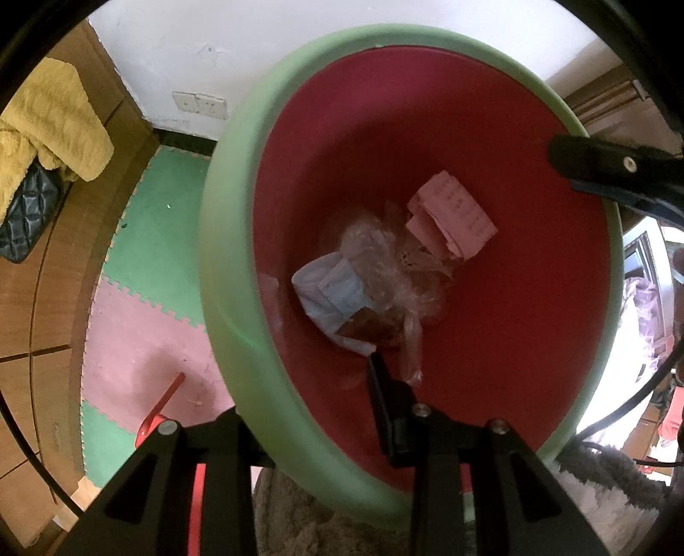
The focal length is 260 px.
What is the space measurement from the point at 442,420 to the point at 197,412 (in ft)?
3.154

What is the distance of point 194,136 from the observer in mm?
664

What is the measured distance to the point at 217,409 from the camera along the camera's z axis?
788 mm

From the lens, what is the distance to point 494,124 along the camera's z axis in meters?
0.105

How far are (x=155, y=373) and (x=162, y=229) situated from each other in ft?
1.692

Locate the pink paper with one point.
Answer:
(453,222)

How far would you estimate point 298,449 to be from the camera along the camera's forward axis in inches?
2.08

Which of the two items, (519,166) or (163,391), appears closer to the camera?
(519,166)

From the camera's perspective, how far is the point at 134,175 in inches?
26.14

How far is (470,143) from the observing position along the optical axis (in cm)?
12.4

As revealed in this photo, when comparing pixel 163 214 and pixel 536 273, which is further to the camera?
pixel 163 214

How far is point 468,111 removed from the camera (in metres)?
0.104

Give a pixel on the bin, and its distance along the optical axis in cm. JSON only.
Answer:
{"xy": [227, 240], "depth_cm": 5.6}

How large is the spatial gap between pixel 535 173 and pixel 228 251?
0.579ft

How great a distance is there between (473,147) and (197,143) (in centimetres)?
91.6

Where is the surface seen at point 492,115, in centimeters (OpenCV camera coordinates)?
(8.9, -9.8, 10.0)

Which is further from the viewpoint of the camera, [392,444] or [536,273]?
[536,273]

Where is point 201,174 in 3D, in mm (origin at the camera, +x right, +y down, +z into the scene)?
(-479, -419, 780)

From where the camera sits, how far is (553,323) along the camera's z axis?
0.476 ft
